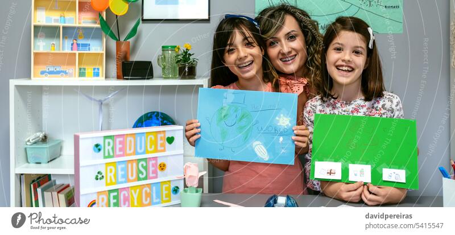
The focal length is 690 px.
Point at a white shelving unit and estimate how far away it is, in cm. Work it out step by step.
Pixel: (40, 119)
Opposite edges: (9, 134), (207, 86)
Size in the image = √((207 - 9)² + (134 - 86)²) = 204 px
Real size ≈ 80.7 cm
Depth = focal length · real size / size in the image = 690 · 80.7 / 204 = 273.0 cm
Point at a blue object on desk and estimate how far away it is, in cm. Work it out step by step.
Pixel: (281, 201)
Opposite edges: (265, 202), (296, 202)
Size in the image = 296 - 265 = 31 px
Real size ≈ 9.3 cm
Depth = focal length · real size / size in the image = 690 · 9.3 / 31 = 207.0 cm
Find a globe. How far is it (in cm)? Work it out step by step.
Pixel: (153, 120)
Opposite edges: (134, 122), (172, 118)
Size in the image = √((172 - 134)² + (122 - 118)²) = 38 px
Real size ≈ 14.8 cm
Depth = focal length · real size / size in the image = 690 · 14.8 / 38 = 268.7 cm
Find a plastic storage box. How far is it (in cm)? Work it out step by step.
Pixel: (43, 151)
Opposite edges: (27, 156), (61, 146)
Size in the image = √((61 - 27)² + (156 - 146)²) = 35 px
Real size ≈ 14.0 cm
Depth = focal length · real size / size in the image = 690 · 14.0 / 35 = 276.0 cm
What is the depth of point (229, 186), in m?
2.492
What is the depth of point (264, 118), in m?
2.240
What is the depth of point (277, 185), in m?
2.430
